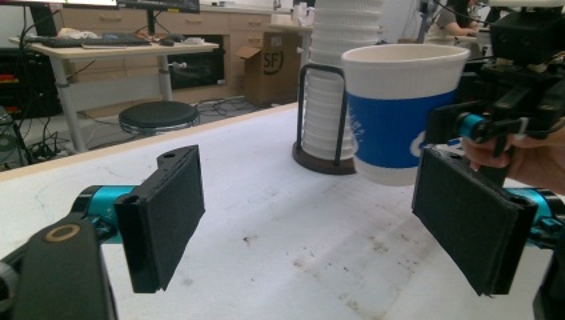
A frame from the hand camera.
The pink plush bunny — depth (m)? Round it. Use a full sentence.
I don't see any pink plush bunny in this image.
What distance separates the point at (60, 199) from the camera (m)? Round it. Use a full sentence.
In camera coordinates, the point at (60, 199) has a depth of 0.29m.
How far is the held cup seen at (400, 114) to the point at (341, 263) (m)? Round it. Use a full sentence.
Measured point to point, the held cup seen at (400, 114) and the point at (341, 263) are 0.13m apart.
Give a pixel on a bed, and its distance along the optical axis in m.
I can't see the bed here.
